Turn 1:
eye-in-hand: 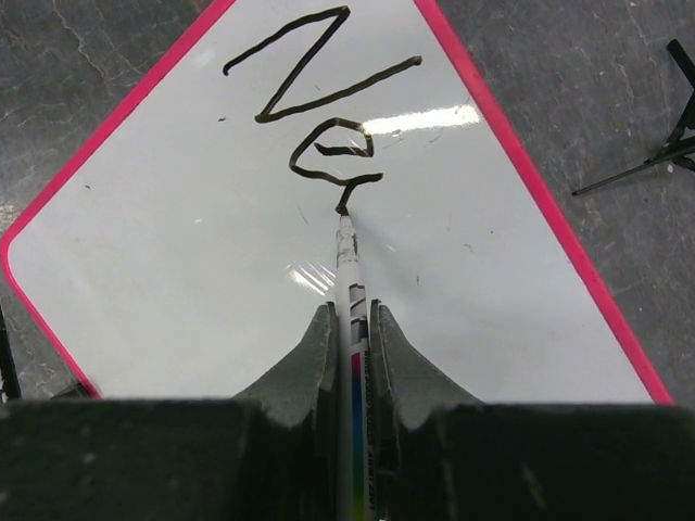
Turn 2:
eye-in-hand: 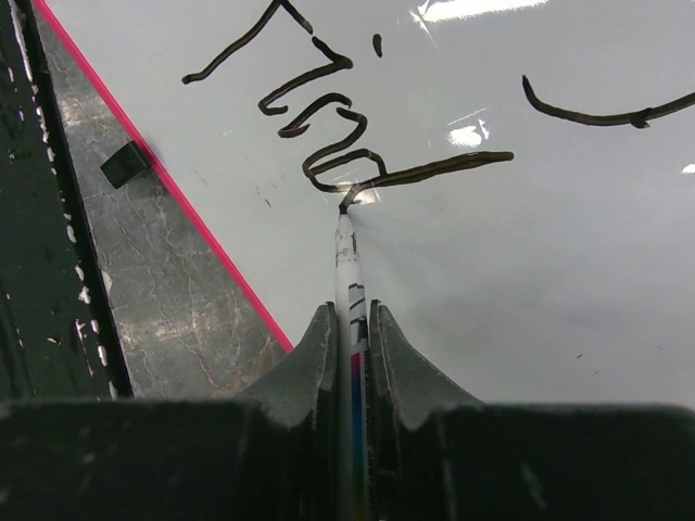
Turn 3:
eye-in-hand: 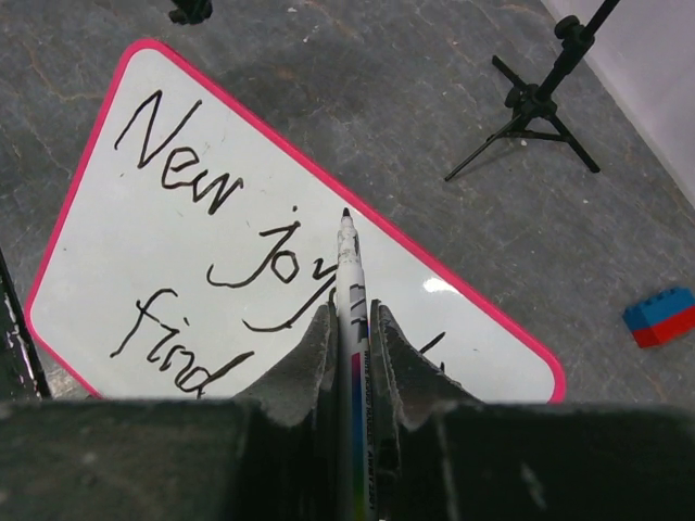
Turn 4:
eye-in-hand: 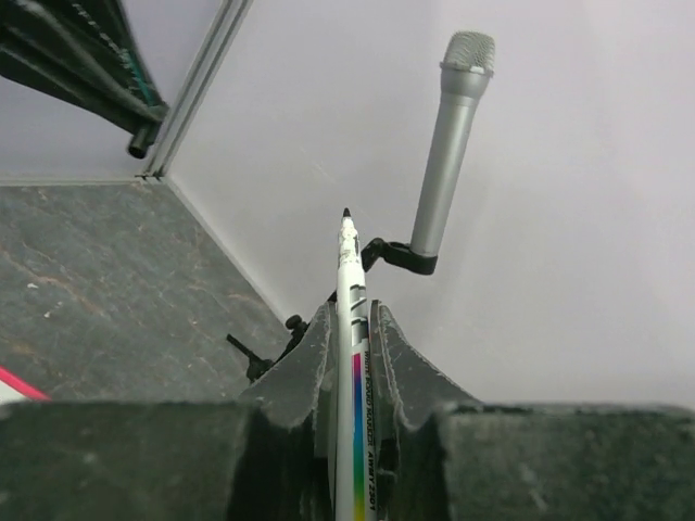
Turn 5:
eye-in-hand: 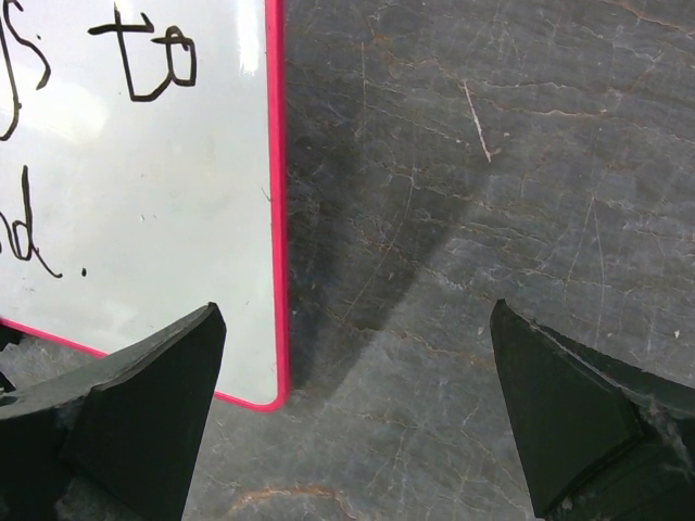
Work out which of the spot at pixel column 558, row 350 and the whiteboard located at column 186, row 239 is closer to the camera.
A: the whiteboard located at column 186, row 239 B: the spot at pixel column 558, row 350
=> B: the spot at pixel column 558, row 350
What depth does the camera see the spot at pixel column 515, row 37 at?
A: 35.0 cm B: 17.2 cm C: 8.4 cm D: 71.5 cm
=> A: 35.0 cm
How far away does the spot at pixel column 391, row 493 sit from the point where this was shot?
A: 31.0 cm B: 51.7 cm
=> A: 31.0 cm
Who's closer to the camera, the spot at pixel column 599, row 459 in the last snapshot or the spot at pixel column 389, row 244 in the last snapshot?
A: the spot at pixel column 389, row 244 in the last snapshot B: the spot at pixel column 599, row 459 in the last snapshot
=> B: the spot at pixel column 599, row 459 in the last snapshot
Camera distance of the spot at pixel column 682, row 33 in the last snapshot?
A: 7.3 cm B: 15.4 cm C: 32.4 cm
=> C: 32.4 cm
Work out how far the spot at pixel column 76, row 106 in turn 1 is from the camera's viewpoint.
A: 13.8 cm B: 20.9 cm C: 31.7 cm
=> C: 31.7 cm
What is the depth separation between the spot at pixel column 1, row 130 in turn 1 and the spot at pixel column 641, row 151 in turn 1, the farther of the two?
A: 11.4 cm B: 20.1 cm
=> A: 11.4 cm
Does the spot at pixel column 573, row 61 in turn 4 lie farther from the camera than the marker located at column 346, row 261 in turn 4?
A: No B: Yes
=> B: Yes
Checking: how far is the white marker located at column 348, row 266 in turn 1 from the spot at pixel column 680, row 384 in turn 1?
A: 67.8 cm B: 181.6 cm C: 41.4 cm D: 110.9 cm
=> C: 41.4 cm
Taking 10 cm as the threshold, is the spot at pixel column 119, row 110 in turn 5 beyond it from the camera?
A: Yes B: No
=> A: Yes
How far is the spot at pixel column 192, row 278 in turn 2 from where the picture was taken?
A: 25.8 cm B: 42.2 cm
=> A: 25.8 cm
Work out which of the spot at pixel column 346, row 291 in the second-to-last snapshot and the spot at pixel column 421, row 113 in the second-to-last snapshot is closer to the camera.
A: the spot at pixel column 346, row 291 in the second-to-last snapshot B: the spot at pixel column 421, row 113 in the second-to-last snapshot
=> A: the spot at pixel column 346, row 291 in the second-to-last snapshot
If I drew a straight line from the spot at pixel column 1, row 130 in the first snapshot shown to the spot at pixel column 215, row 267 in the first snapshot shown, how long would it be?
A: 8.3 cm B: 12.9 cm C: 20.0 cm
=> C: 20.0 cm
